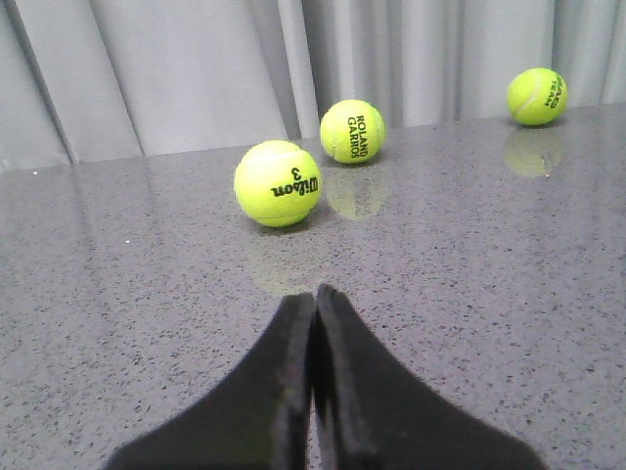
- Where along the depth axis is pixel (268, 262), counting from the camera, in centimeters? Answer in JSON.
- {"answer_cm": 33.6}
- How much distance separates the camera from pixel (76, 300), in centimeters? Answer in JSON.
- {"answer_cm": 32.0}
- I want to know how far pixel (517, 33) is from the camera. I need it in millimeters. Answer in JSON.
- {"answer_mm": 604}
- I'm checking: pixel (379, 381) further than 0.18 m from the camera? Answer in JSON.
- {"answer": false}
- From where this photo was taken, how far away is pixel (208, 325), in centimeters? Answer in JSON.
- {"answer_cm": 27.5}
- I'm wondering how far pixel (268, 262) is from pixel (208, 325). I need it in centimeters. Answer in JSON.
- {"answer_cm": 7.3}
